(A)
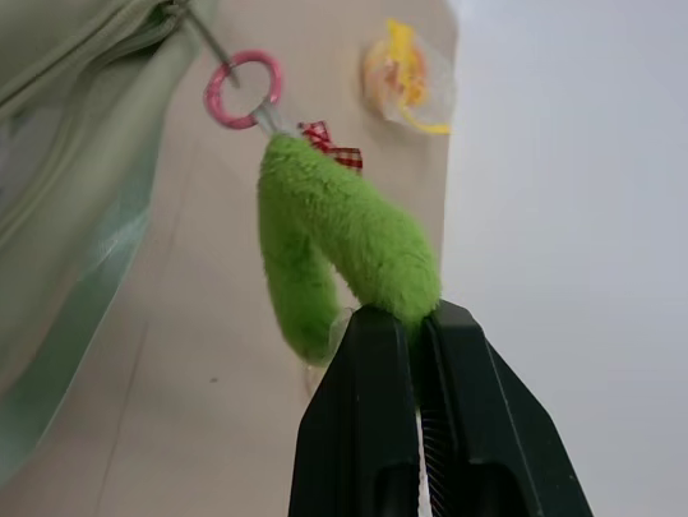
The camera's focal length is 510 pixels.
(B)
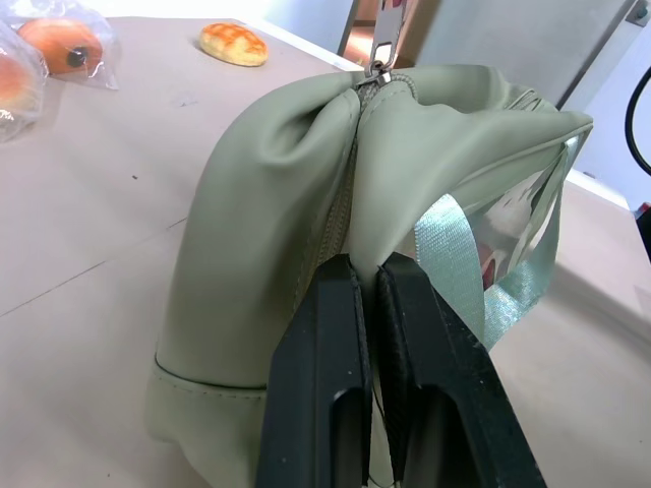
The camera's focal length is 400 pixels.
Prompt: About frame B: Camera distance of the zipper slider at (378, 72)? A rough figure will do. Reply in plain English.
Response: Looking through the camera, the zipper slider at (378, 72) is about 0.12 m away.

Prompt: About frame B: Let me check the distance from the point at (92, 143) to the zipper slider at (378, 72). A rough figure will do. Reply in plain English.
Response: The point at (92, 143) and the zipper slider at (378, 72) are 0.29 m apart.

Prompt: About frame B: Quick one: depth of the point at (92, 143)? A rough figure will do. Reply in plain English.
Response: The point at (92, 143) lies at roughly 0.32 m from the camera.

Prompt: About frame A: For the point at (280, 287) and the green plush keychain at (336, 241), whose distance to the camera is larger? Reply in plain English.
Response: From the camera's viewpoint, the farther of the point at (280, 287) and the green plush keychain at (336, 241) is the point at (280, 287).

